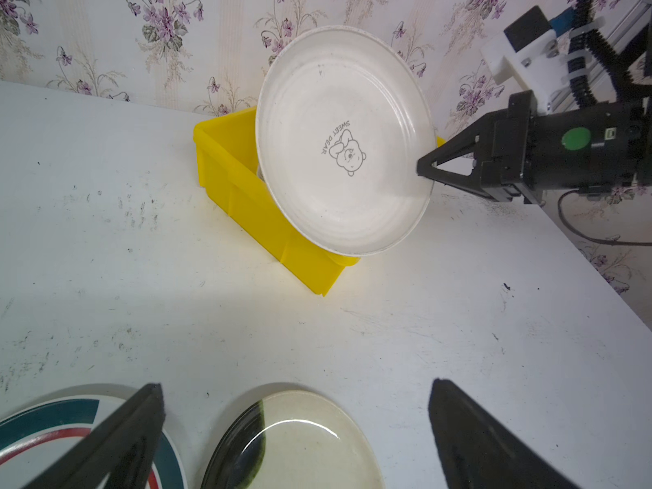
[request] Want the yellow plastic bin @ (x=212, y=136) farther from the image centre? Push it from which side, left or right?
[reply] right
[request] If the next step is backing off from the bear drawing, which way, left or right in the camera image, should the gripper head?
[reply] left
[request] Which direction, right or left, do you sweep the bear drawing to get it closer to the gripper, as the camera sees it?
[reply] left
